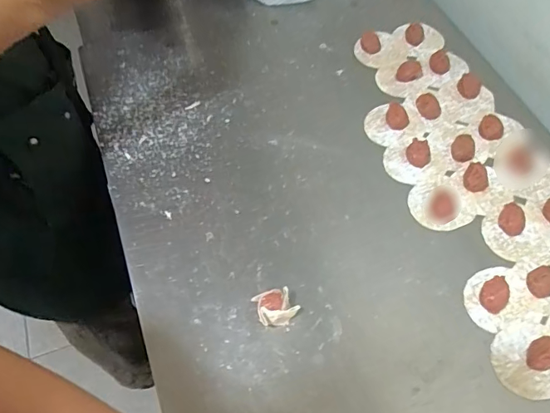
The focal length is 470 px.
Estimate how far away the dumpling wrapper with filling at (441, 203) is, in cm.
60.0
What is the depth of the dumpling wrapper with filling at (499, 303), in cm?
52.9
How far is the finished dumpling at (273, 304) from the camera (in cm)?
51.2
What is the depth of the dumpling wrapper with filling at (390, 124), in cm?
67.3
